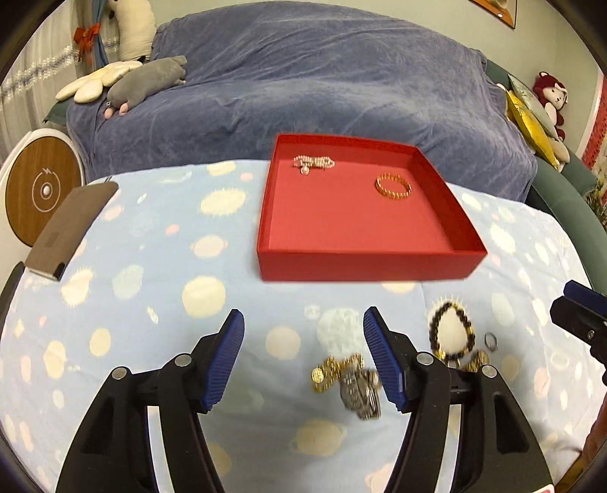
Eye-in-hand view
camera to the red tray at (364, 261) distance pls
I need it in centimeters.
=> 20.3 centimeters
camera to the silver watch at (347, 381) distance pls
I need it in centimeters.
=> 16.6 centimeters
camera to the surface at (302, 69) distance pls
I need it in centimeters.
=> 81.8 centimeters
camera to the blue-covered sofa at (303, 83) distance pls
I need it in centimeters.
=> 75.0 centimeters
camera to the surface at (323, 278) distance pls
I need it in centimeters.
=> 22.4 centimeters
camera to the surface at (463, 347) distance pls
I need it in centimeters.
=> 18.8 centimeters
